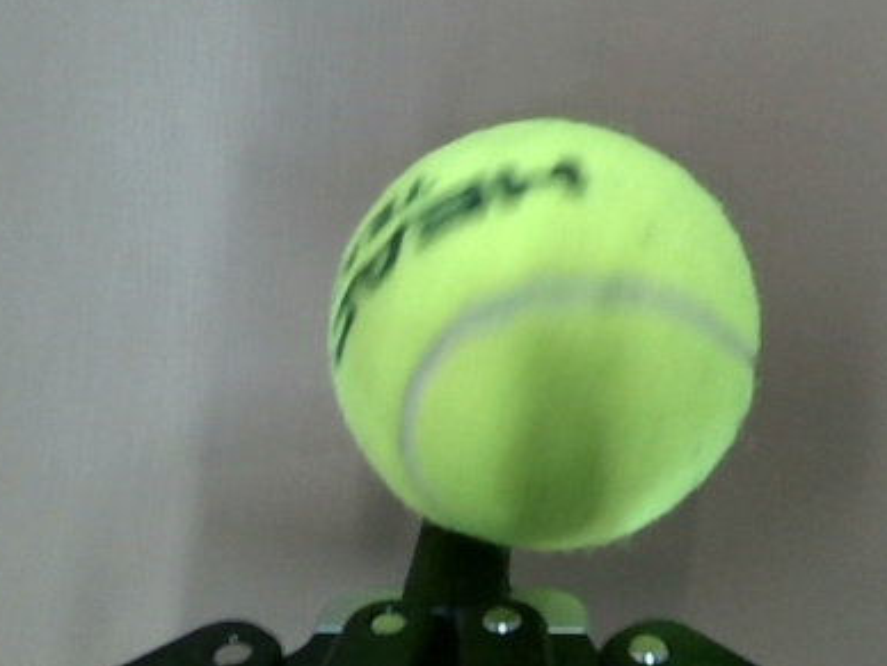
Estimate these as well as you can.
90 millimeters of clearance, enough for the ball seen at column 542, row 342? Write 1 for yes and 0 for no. 1
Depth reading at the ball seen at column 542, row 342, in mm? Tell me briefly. The ball seen at column 542, row 342 sits about 115 millimeters away.
